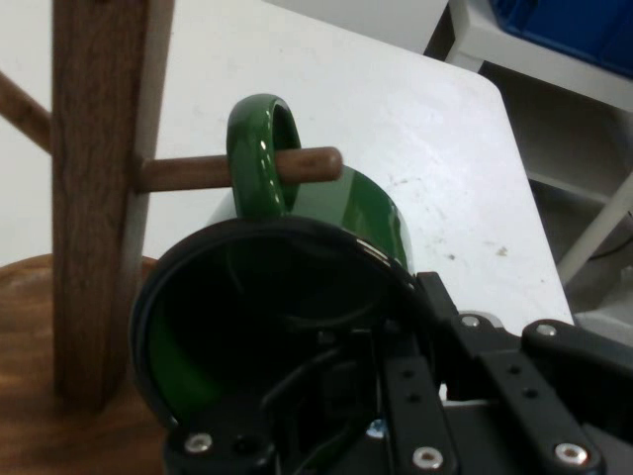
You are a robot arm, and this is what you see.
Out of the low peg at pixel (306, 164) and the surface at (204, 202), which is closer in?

the low peg at pixel (306, 164)

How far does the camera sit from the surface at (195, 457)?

106 mm

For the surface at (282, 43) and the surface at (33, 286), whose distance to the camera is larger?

the surface at (282, 43)

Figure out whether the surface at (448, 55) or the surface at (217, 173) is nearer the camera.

the surface at (217, 173)

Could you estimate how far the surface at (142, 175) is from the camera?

170 mm

